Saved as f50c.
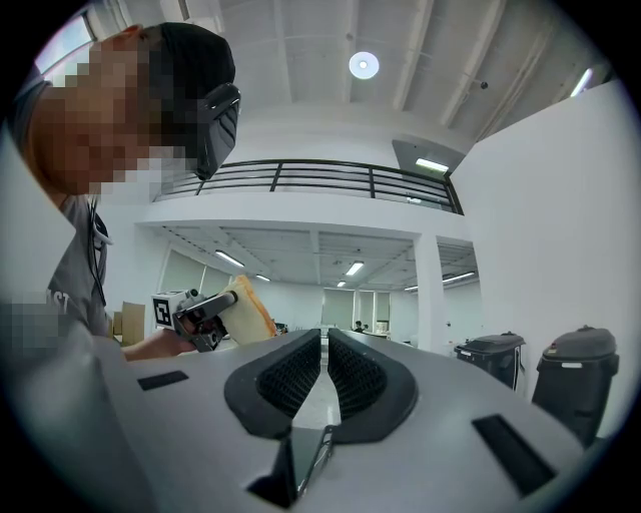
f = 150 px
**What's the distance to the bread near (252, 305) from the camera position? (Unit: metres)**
0.25

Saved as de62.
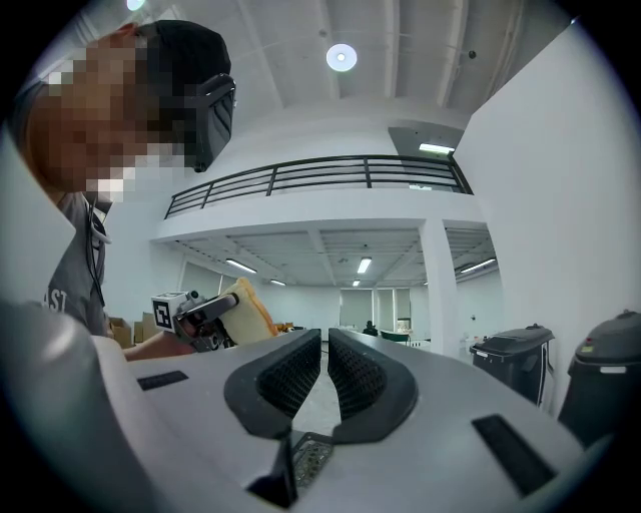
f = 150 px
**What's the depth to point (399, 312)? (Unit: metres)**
6.21

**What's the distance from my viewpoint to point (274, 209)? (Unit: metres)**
1.87

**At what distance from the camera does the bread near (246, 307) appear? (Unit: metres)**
0.24

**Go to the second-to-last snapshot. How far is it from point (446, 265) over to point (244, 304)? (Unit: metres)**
4.61

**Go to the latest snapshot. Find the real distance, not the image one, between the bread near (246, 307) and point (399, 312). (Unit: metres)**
7.38

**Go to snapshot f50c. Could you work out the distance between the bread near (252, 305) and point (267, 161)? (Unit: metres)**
2.78

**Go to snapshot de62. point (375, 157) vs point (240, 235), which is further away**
point (240, 235)

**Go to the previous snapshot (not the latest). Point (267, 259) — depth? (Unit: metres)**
4.01

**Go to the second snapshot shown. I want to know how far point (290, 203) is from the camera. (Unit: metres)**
1.86

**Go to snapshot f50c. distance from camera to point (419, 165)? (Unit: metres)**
3.79

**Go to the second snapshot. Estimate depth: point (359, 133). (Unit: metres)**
2.60

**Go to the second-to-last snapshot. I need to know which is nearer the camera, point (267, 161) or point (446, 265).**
point (267, 161)

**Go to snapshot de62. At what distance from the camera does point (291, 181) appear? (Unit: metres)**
2.25

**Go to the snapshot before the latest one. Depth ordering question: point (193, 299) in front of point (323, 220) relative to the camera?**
yep

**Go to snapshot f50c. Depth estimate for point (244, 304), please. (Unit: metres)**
0.25

